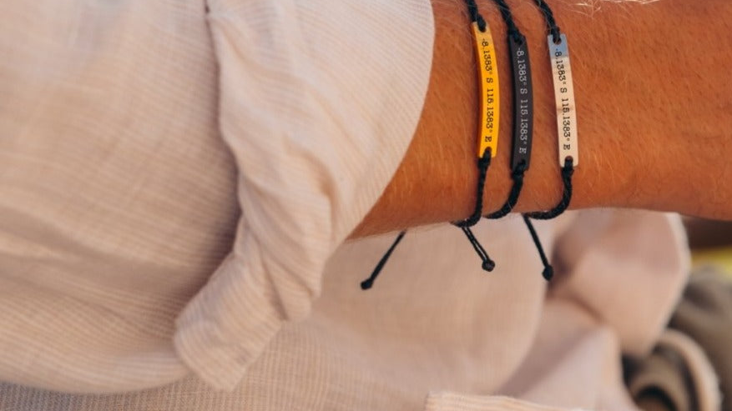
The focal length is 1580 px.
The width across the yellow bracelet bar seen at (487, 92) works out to 0.005 meters.
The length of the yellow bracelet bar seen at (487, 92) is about 0.036 meters.
